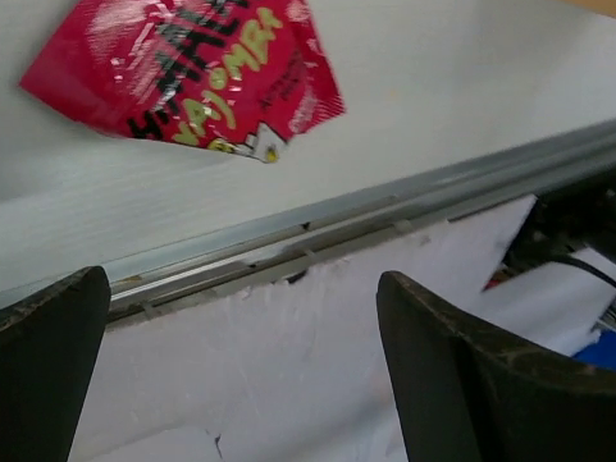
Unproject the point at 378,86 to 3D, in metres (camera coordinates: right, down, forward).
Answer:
(0.032, -0.066, 0.231)

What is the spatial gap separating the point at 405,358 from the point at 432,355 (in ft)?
0.065

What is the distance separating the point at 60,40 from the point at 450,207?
0.263 metres

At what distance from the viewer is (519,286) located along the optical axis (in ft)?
1.624

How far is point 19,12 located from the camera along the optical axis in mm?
132

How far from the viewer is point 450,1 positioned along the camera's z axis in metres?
0.225

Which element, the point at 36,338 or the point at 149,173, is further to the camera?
the point at 149,173

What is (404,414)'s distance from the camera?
126 mm

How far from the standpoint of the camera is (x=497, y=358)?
0.274ft

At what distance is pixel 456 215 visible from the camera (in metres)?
0.340

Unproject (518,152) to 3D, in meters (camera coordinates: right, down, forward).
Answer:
(0.136, -0.051, 0.339)

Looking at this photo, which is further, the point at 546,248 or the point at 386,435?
the point at 386,435

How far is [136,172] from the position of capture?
184 mm

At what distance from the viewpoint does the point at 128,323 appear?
0.232 m

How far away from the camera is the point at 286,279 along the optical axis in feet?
0.911

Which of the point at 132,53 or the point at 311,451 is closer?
the point at 132,53

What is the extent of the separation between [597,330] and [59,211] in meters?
0.836

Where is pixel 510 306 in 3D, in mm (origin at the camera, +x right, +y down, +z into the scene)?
(199, 75, 520)

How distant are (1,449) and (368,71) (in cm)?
19.2

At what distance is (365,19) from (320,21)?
0.074 feet

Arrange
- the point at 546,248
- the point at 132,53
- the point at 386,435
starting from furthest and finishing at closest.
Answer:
the point at 386,435 > the point at 546,248 > the point at 132,53

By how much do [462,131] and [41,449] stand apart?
257 mm

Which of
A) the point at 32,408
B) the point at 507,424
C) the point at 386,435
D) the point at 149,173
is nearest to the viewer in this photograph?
the point at 507,424
